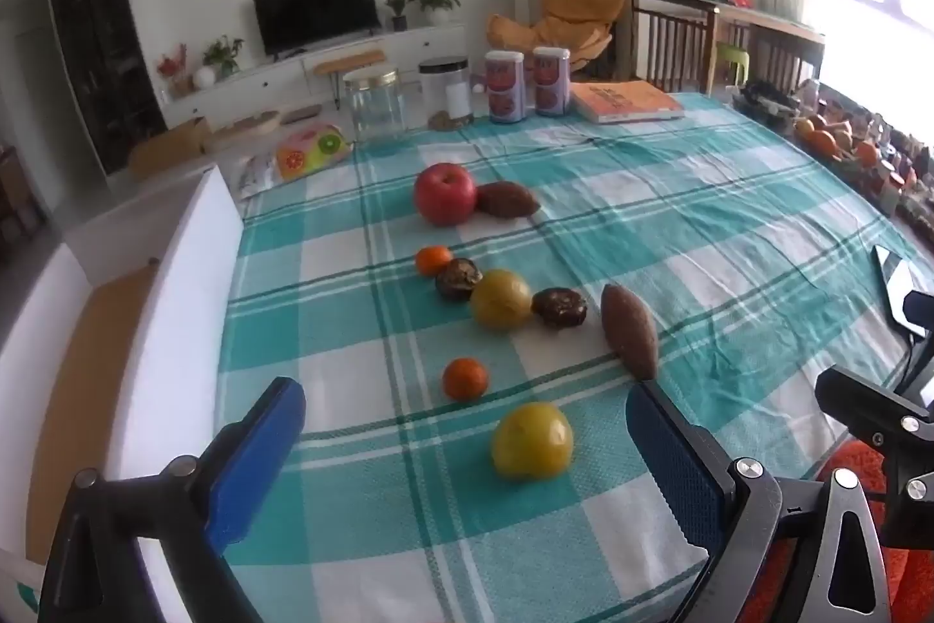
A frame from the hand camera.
Rotating the picture 90 degrees counterclockwise, which would sit farther left, the red apple or the yellow fruit at column 533, row 440?
the red apple
Would a block dropped immediately to the image-left of the red apple crowd the space between the red apple and the book?
no
To stop the book from being pushed sideways into the red apple, which side of the book should a stopper go on, right or left, as the camera sees it?
left
For a loop over y counting up from 0 in top-left-origin pixel coordinates, which is reached first, the yellow fruit at column 533, row 440 or the book?
the book
Relative to the yellow fruit at column 533, row 440, does the red apple belong to the background or the foreground of the shot?
the background
